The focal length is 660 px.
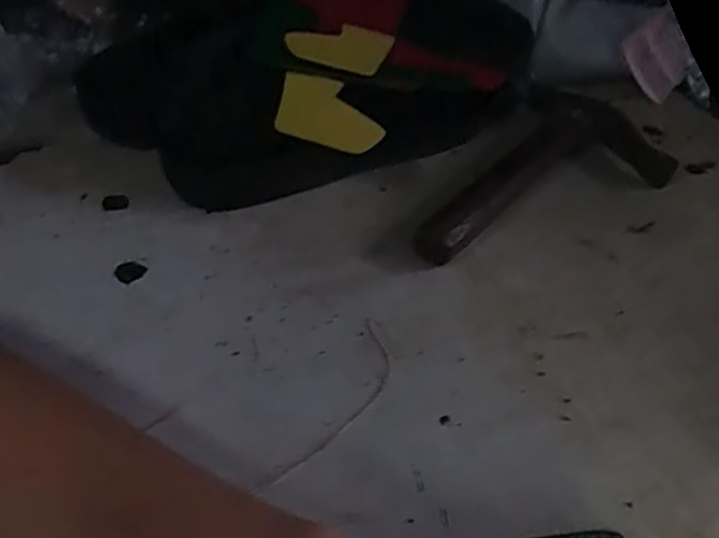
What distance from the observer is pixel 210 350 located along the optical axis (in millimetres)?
294

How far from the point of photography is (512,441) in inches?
10.89

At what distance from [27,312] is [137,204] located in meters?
0.088

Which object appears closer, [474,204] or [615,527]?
[615,527]

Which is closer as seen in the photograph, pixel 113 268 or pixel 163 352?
pixel 163 352

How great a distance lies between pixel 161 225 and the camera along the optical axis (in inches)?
13.82

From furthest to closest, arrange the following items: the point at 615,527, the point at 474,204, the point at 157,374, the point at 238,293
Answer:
the point at 474,204 → the point at 238,293 → the point at 157,374 → the point at 615,527

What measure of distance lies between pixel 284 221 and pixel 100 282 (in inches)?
3.95

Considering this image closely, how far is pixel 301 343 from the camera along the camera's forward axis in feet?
0.992

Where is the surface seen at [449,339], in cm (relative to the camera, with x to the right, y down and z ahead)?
(4.2, 3.3, 31.0)

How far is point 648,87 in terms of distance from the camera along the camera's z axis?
1.583ft

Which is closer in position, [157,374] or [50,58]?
[157,374]

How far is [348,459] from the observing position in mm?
262

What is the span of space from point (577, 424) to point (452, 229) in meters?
0.114

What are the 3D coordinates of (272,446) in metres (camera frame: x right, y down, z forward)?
(-0.035, 0.071, 0.265)

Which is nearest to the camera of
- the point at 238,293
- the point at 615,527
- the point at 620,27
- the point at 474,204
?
the point at 615,527

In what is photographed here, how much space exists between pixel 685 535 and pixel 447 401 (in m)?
0.103

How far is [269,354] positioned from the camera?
0.974 ft

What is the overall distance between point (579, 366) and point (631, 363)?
0.025 meters

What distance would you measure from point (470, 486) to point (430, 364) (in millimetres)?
59

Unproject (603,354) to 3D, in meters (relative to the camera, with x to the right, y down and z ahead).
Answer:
(0.115, 0.041, 0.311)

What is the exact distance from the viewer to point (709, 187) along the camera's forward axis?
414 millimetres

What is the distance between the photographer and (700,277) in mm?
355
